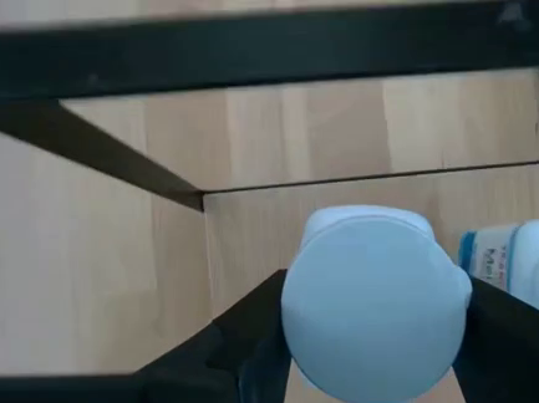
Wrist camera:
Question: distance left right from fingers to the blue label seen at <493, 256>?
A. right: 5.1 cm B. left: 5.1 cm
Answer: A

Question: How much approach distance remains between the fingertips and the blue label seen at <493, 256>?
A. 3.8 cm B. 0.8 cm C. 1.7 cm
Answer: A

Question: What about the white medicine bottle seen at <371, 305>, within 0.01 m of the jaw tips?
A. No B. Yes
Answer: A

